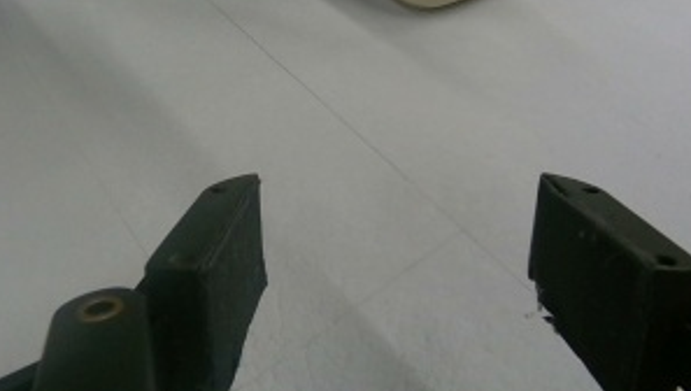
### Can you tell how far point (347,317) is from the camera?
6.1 inches

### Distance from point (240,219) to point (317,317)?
2.9 inches

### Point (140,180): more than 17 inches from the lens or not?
No

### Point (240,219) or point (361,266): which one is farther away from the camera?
Point (361,266)

